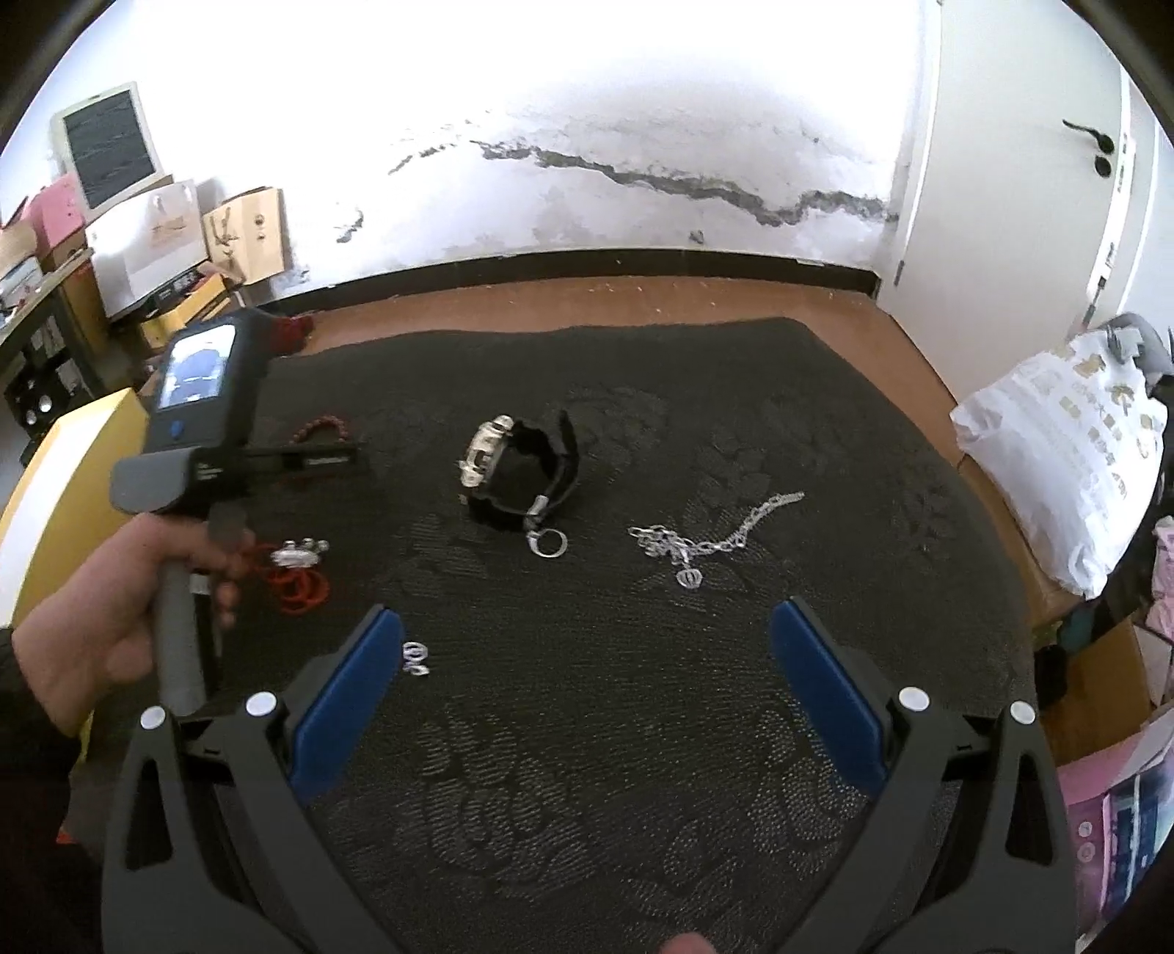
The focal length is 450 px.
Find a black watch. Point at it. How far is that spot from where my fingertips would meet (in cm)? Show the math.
Where the fingertips would meet: pixel (593, 605), depth ≈ 12.9 cm
Black watch: pixel (556, 452), depth ≈ 26.7 cm
Ahead = object depth - fingertip depth = 26.7 - 12.9 = 13.8 cm
Right of the fingertips ≈ -2.1 cm
Down from the fingertips ≈ -5.4 cm
Straight-line distance = √(ahead² + right² + down²) = √(13.8² + (-2.1)² + (-5.4)²) = 15.0 cm
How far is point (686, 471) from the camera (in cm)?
29.1
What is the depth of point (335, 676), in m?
0.07
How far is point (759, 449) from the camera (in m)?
0.30
